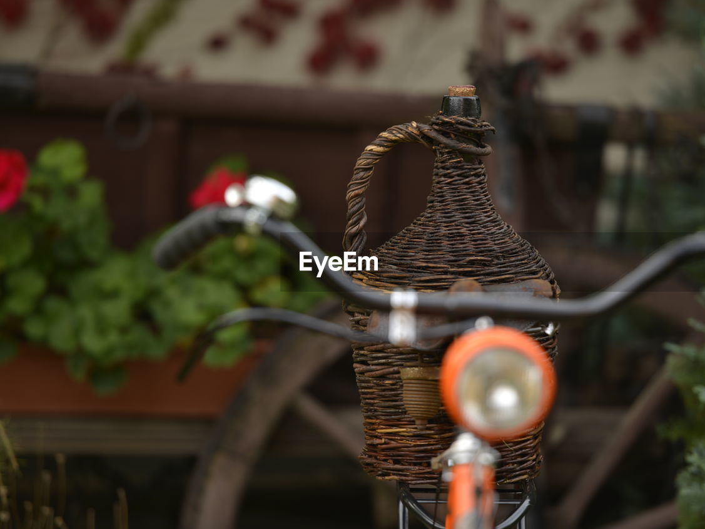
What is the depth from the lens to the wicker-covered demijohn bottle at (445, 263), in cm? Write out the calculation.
Edges: (468, 85), (500, 484)
Actual size across the view ≈ 39.6 cm
Size in pixels = √((500 - 468)² + (484 - 85)²) = 400 px
Focal length ≈ 3060 px
Depth = focal length × actual size / size in pixels = 3060 × 39.6 / 400 = 302.9 cm
